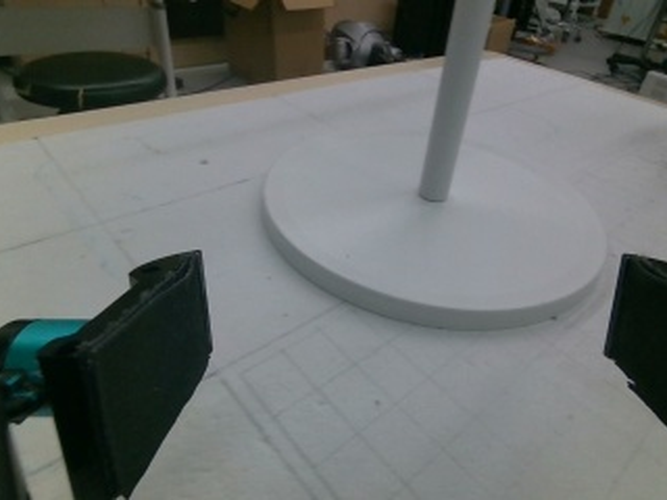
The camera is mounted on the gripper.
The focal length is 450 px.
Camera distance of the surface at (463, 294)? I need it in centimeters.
Maybe 20.8 centimeters.
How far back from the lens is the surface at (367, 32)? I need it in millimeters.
I'd estimate 2562 millimeters.
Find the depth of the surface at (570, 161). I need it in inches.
It's roughly 14.5 inches from the lens.
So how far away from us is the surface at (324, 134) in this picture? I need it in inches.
14.8 inches from the camera.
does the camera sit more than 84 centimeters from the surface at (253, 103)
Nope
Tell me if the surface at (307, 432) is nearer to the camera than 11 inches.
Yep
